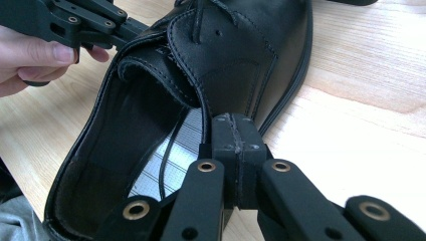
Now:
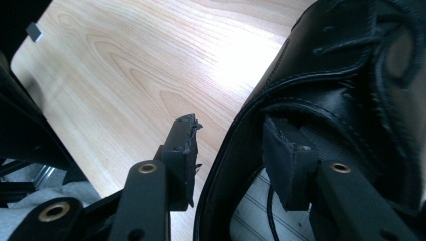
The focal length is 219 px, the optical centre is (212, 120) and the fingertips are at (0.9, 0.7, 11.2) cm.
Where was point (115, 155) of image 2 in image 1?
[47, 160]
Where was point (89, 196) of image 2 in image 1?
[24, 210]
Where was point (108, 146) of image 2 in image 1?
[42, 152]
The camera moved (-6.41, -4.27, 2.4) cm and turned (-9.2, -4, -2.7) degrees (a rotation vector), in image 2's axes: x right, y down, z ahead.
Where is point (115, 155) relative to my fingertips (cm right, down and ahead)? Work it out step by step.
In image 1: (47, 160)
Lens distortion: small
Corrected for the turn = (47, 160) rotated by (9.2, 4, 2.7) degrees = (71, 116)
Disparity in x = 71 - 115 = -44 px
Pixels from centre = 71 - 212 = -141 px
Depth = (focal length * move right - pixels from centre * move ahead) / disparity = (219 * (-6.41) - (-141) * 2.4) / (-44) = (-1403.79 - (-338.4)) / (-44) = -1065.39 / (-44) = 24.2 cm
Right of the camera = (x - centre x) * depth / focal length = (115 - 212) * 24.2 / 219 = -10.7 cm
Down from the camera = (y - centre y) * depth / focal length = (155 - 120) * 24.2 / 219 = 3.9 cm
From the fingertips = (right, down, depth) - fingertips = (-10.7, 3.9, 24.2) - (0.9, 0.7, 11.2) = (-11.6, 3.2, 13.0) cm
Between the fingers? no
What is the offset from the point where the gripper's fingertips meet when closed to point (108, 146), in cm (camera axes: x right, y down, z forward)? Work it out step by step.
In image 1: (42, 152)
Lens distortion: small
Corrected for the turn = (42, 152) rotated by (9.2, 4, 2.7) degrees = (66, 109)
Disparity in x = 66 - 108 = -42 px
Pixels from centre = 66 - 212 = -146 px
Depth = (focal length * move right - pixels from centre * move ahead) / disparity = (219 * (-6.41) - (-146) * 2.4) / (-42) = (-1403.79 - (-350.4)) / (-42) = -1053.39 / (-42) = 25.1 cm
Right of the camera = (x - centre x) * depth / focal length = (108 - 212) * 25.1 / 219 = -11.9 cm
Down from the camera = (y - centre y) * depth / focal length = (146 - 120) * 25.1 / 219 = 3.0 cm
From the fingertips = (right, down, depth) - fingertips = (-11.9, 3.0, 25.1) - (0.9, 0.7, 11.2) = (-12.8, 2.3, 13.9) cm
Between the fingers? no
